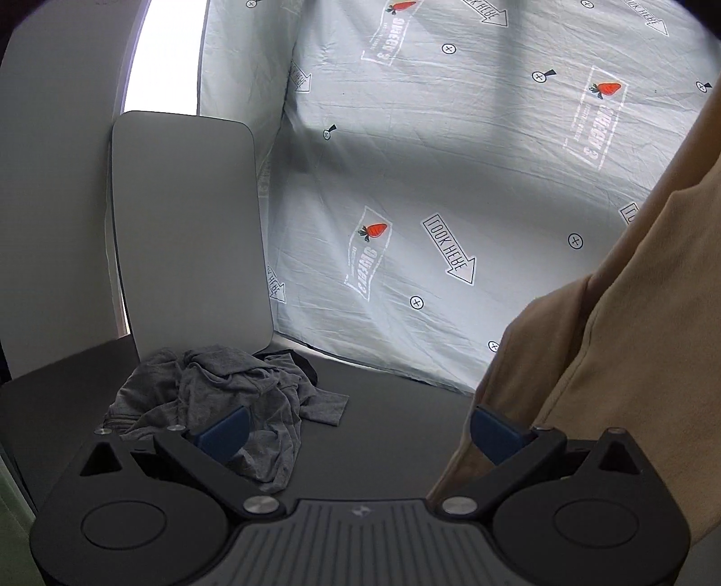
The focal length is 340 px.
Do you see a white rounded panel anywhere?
Yes
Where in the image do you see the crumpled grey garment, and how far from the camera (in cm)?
(212, 392), 52.6 centimeters
